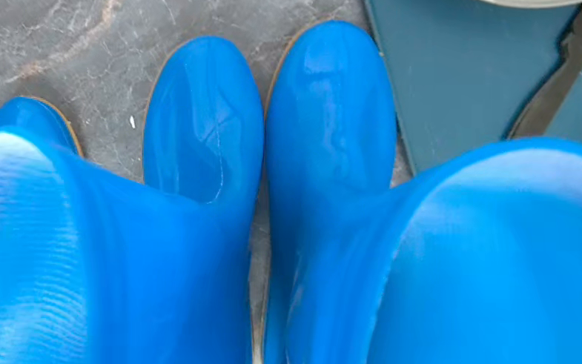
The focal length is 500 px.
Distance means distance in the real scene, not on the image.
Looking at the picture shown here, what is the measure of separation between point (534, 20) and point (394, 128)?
123 millimetres

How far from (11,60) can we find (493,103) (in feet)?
1.18

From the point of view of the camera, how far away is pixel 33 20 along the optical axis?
1.203 feet

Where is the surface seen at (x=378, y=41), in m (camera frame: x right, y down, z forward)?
(0.056, -0.092, 0.385)

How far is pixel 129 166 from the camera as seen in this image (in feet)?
1.22

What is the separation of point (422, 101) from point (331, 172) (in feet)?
0.36

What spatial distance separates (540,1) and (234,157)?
8.73 inches

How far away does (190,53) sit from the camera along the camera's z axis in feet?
1.10

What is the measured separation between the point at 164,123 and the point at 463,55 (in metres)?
0.21

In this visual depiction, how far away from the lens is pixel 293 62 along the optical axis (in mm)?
352

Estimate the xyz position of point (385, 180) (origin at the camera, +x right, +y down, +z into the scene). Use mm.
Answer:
(54, -1, 347)

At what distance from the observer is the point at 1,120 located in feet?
1.07

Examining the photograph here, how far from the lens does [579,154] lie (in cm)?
11.5

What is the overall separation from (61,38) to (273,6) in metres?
0.17

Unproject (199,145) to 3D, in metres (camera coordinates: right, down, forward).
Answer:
(-0.060, -0.022, 0.319)

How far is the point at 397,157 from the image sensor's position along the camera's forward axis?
38.9 cm

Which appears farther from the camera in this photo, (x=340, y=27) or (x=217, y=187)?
(x=340, y=27)

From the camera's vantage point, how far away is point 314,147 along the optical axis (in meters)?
0.33

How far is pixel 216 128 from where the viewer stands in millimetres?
321
